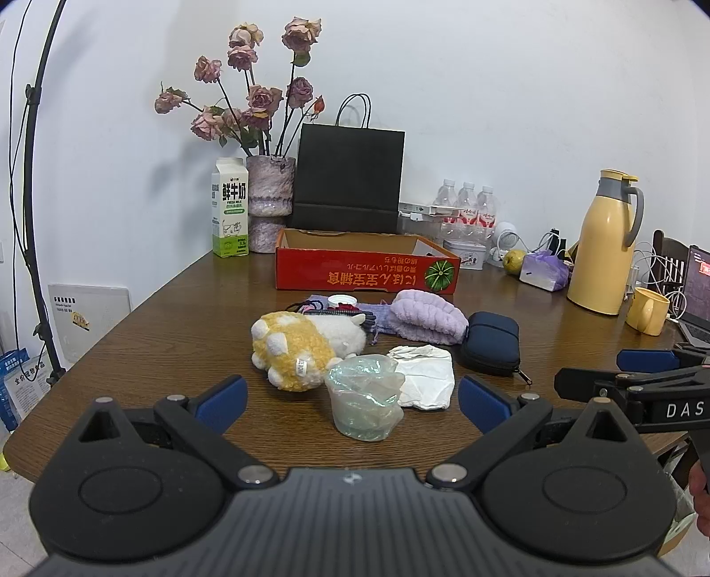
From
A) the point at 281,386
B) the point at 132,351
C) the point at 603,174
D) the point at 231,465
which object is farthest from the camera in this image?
the point at 603,174

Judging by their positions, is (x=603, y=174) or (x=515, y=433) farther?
(x=603, y=174)

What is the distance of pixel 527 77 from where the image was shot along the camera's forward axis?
78.3 centimetres

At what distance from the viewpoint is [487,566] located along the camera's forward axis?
3.4 cm

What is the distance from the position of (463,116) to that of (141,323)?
0.939 meters

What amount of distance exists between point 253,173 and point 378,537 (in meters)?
0.799

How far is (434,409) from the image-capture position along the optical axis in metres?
0.283

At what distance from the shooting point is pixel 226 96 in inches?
28.37

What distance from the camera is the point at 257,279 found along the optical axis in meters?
0.595

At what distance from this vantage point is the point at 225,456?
0.064 metres

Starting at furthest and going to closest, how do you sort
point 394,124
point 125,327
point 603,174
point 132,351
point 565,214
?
point 565,214, point 394,124, point 603,174, point 125,327, point 132,351

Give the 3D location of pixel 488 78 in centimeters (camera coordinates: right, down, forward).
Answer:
(40.9, -65.9, 78.6)

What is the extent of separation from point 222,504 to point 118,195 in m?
1.098

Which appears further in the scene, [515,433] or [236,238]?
[236,238]

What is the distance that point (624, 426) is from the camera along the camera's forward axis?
0.207ft

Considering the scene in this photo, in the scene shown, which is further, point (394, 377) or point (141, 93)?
point (141, 93)

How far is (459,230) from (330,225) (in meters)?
0.366

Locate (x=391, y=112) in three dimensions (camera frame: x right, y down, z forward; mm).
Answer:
(106, -507, 815)

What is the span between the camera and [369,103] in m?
0.801

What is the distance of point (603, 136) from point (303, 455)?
1343mm

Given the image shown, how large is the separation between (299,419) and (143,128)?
97.5 centimetres

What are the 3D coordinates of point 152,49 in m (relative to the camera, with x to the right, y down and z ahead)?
(-0.618, -0.759, 0.659)

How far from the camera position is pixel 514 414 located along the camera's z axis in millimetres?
83
